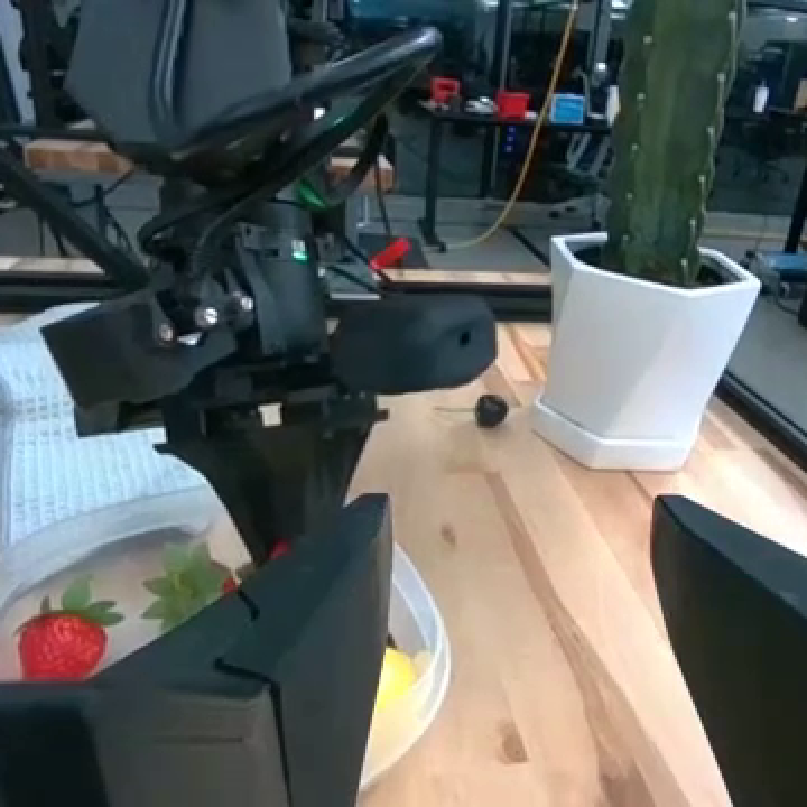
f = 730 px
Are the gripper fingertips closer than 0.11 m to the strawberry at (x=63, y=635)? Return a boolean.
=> False
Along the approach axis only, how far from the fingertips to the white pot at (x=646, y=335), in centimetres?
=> Approx. 33.3 cm.
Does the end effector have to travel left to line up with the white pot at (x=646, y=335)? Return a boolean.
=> False
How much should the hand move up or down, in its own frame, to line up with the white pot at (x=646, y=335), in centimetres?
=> 6.4 cm down.
